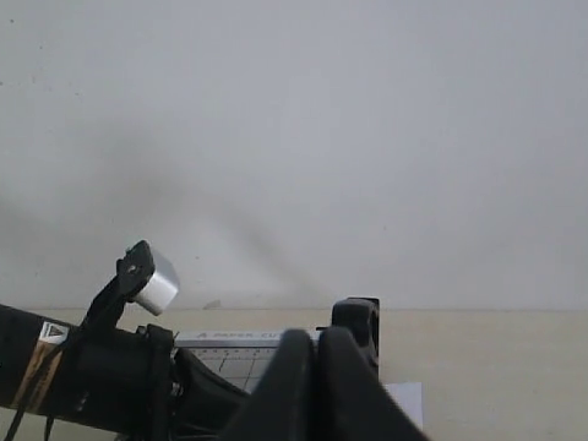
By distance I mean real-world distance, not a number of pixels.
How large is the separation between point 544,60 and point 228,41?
320mm

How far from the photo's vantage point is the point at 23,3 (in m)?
0.64

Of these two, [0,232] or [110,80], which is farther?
[0,232]

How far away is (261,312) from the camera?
721mm

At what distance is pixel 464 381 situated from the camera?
558 millimetres

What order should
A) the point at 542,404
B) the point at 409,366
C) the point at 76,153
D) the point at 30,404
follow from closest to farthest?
the point at 30,404
the point at 542,404
the point at 409,366
the point at 76,153

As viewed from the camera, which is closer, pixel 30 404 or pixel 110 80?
pixel 30 404

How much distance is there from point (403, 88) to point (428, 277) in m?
0.22

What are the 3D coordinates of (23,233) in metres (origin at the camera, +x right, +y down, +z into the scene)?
(-0.319, 0.015, 0.733)

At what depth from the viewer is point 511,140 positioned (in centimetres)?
62.4

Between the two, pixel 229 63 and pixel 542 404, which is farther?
pixel 229 63

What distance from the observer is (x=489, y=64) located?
602mm

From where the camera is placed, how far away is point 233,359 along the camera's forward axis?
0.55 meters

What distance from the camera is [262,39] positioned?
2.042ft

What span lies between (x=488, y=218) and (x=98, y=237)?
448 millimetres

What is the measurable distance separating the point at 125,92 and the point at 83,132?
0.226 feet

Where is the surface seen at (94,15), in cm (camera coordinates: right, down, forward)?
(-20.6, -21.3, 63.7)

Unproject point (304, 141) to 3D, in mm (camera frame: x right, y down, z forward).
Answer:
(11, -86, 653)

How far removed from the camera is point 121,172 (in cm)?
69.2

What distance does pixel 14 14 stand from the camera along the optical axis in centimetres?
64.8

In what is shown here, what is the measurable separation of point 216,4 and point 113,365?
15.72 inches

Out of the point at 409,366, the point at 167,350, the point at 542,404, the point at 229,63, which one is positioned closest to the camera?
the point at 167,350

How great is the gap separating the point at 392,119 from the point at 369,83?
0.147 ft
